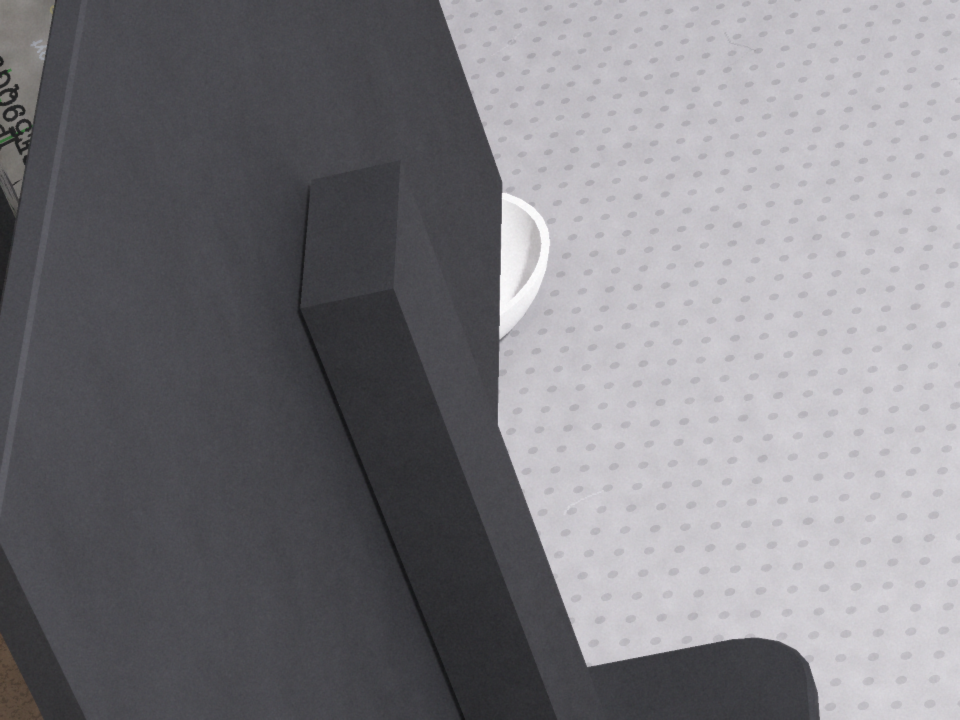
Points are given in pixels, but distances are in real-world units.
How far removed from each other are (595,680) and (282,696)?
363mm

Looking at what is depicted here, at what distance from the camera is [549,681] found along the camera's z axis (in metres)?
1.07

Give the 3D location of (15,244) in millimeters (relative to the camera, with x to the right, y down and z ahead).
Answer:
(-95, -24, 783)

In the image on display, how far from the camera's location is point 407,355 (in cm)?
99.1

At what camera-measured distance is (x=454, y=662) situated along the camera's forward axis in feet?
3.48

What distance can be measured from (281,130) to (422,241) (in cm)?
5.0

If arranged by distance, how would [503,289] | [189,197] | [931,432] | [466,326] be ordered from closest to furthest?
[189,197] < [466,326] < [931,432] < [503,289]

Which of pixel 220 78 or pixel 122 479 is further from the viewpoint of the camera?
pixel 220 78

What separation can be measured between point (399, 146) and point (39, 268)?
39.1 centimetres

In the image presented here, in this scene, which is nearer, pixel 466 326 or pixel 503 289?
pixel 466 326

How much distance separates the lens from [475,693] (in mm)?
1069

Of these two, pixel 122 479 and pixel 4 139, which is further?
pixel 4 139

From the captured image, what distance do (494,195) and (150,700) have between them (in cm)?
53.3

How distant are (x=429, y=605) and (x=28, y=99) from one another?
395 mm

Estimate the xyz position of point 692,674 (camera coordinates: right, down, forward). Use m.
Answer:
(0.069, 0.101, 1.234)

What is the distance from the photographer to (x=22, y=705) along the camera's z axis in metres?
1.32

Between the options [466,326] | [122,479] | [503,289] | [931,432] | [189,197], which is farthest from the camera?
[503,289]

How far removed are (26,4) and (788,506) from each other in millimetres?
324

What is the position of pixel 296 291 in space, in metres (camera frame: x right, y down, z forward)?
(-0.047, -0.018, 0.988)

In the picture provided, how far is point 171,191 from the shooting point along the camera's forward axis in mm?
887

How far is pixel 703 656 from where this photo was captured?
1.24m

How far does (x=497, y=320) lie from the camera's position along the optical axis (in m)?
1.26

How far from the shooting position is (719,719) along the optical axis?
1.22m
